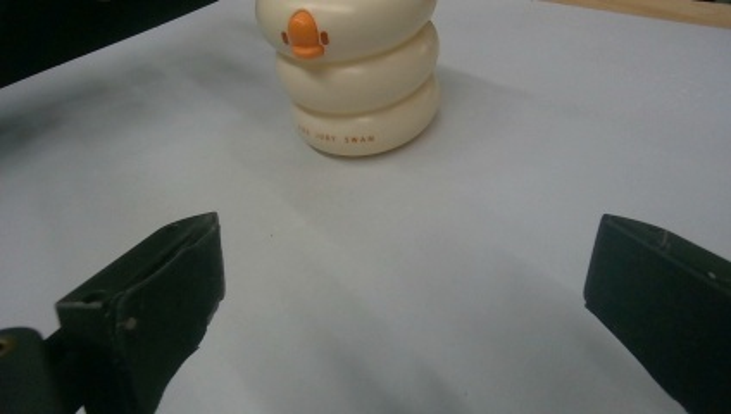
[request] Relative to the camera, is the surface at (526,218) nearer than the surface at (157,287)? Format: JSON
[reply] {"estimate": false}
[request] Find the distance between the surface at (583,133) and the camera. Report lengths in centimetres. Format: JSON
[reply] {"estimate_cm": 22.7}
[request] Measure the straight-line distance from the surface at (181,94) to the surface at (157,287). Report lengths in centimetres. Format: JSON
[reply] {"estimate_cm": 33.7}
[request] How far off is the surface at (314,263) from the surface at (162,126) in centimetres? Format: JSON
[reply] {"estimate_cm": 21.0}
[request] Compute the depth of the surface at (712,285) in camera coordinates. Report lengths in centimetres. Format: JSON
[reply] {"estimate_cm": 5.9}
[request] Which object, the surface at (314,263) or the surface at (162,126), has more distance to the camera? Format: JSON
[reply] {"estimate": "surface at (162,126)"}
